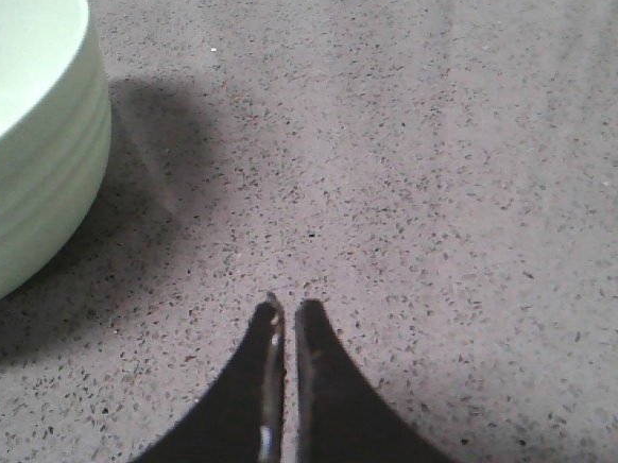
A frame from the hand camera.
Query: How far is the bowl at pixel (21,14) from the end effector fingertips? Tell me briefly.
Result: roughly 9.3 inches
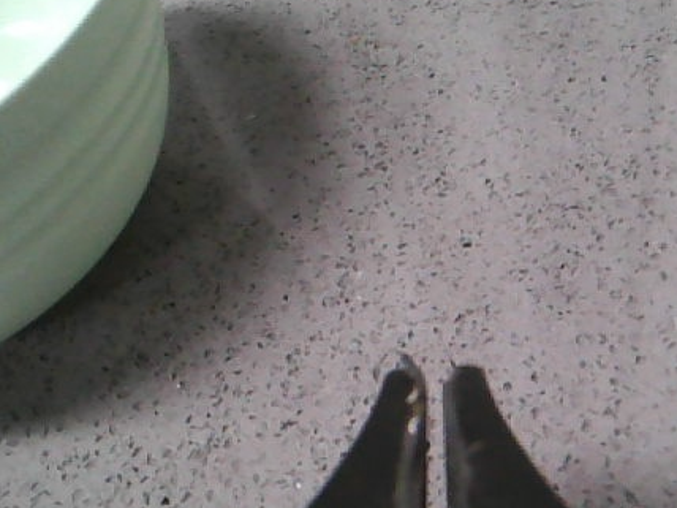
Query: How far is the bowl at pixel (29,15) from the end effector fingertips? Tell me briefly.
Result: roughly 9.8 inches
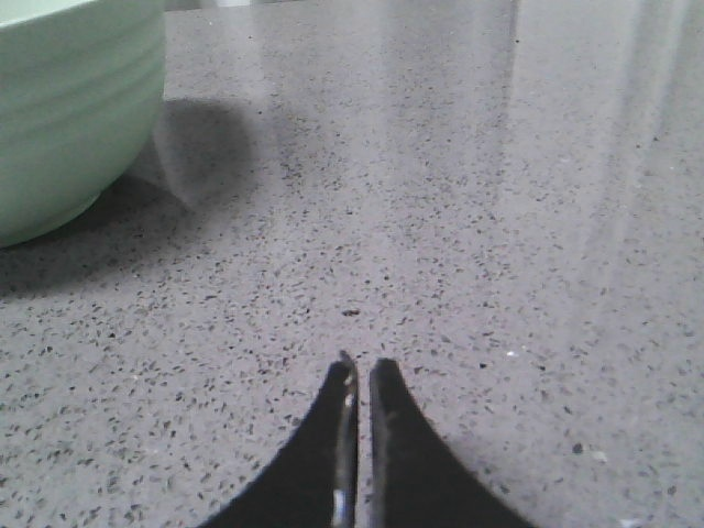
Query: How far is the bowl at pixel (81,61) from the end effector fingertips? Tell me briefly.
Result: roughly 6.1 inches
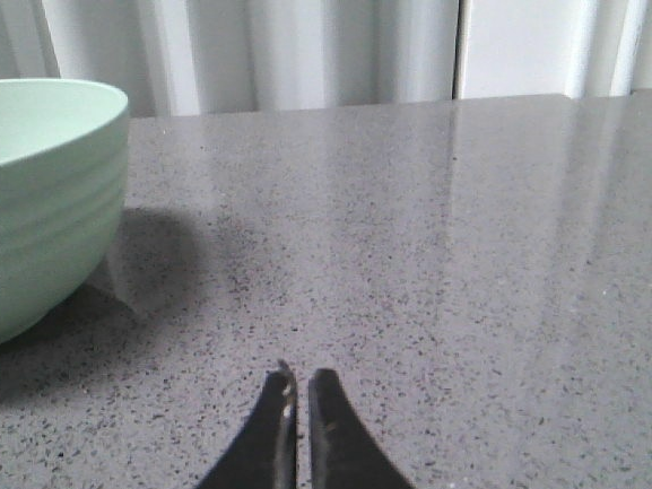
Query: How far is the bowl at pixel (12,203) from the end effector fingertips? Tell me briefly.
Result: roughly 5.5 inches
